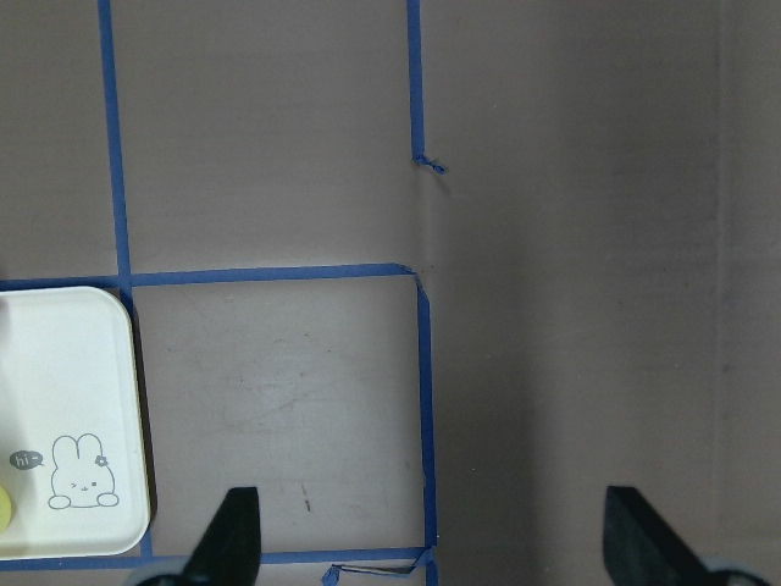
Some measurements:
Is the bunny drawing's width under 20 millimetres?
no
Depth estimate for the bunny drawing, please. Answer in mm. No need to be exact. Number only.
469
